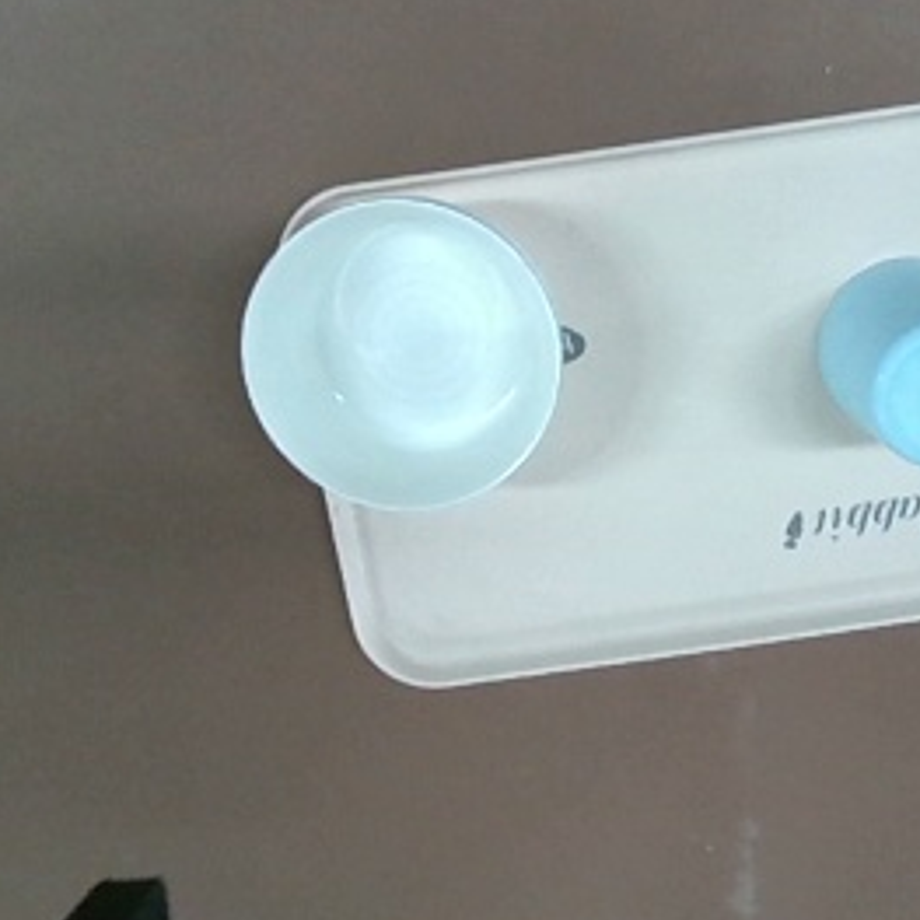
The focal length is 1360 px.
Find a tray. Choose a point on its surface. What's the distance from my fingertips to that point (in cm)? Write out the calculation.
Where the fingertips would meet: pixel (580, 898), depth ≈ 16.4 cm
Tray: pixel (697, 508), depth ≈ 58.8 cm
Forward = object depth - fingertip depth = 58.8 - 16.4 = 42.4 cm
Right of the fingertips ≈ 2.4 cm
Down from the fingertips ≈ -0.9 cm
Total distance = sqrt(forward^2 + right^2 + down^2) = sqrt(42.4^2 + 2.4^2 + (-0.9)^2) = 42.5 cm
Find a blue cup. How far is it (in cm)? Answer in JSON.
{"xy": [914, 351], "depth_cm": 48.6}
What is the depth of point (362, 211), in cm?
50.8
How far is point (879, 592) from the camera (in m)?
0.598
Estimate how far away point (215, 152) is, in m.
0.548
